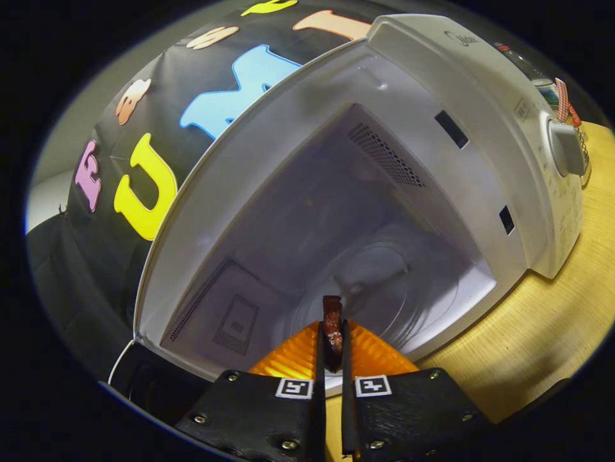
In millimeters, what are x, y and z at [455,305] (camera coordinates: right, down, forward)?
(112, 66, 121)

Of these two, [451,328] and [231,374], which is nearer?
[231,374]

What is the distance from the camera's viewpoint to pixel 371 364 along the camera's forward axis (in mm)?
77

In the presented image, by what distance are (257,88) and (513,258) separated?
58.4 cm

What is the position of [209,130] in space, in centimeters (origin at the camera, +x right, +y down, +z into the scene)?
(-26.2, -29.4, 44.0)

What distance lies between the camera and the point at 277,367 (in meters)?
0.079

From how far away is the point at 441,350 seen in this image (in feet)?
0.420

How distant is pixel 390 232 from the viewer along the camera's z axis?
0.250 m

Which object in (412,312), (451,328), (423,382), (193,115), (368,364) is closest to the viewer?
(423,382)

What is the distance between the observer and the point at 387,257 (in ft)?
0.758

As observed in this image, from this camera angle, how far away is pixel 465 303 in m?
0.114

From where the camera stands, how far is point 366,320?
191 mm

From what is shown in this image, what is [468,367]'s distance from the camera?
91 millimetres

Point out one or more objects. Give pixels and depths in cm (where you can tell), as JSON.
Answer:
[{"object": "white microwave", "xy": [494, 115]}, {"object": "glass turntable", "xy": [379, 282]}, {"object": "orange ribbed dish", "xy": [289, 357], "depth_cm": 8.8}, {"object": "wooden table", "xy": [546, 321]}, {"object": "round knob", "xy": [566, 149]}, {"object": "red checked ribbon", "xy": [565, 102]}]

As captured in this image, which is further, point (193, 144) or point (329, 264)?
point (193, 144)

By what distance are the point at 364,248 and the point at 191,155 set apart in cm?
50.4

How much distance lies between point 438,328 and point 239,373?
14.1 centimetres

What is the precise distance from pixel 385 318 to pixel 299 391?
0.480 ft
